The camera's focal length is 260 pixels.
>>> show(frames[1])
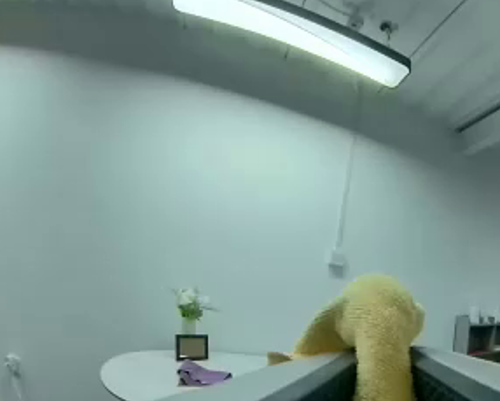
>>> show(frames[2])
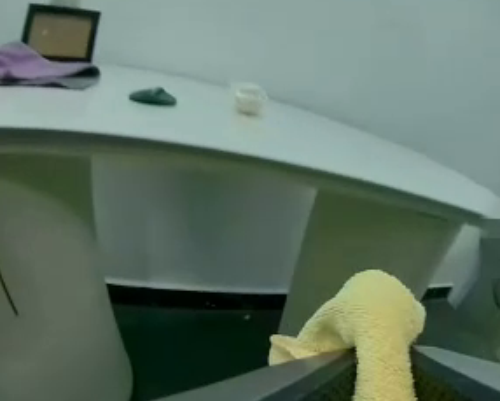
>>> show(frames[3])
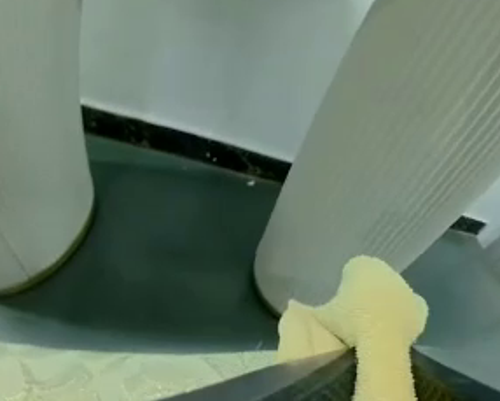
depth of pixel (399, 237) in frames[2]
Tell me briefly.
Pixel (399, 237) in frames[2] appears at a camera distance of 0.33 metres.
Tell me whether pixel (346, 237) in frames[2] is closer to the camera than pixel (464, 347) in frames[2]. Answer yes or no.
yes
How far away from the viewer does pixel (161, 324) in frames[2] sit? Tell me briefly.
The camera is separated from pixel (161, 324) in frames[2] by 0.91 metres.
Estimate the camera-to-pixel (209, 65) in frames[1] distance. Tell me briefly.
Looking through the camera, pixel (209, 65) in frames[1] is about 1.64 metres away.
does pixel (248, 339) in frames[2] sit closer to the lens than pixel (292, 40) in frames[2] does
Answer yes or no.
no
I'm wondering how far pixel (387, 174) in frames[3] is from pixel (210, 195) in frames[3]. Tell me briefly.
Measured in 3D, the distance from pixel (210, 195) in frames[3] to pixel (387, 174) in frames[3] is 0.58 metres.
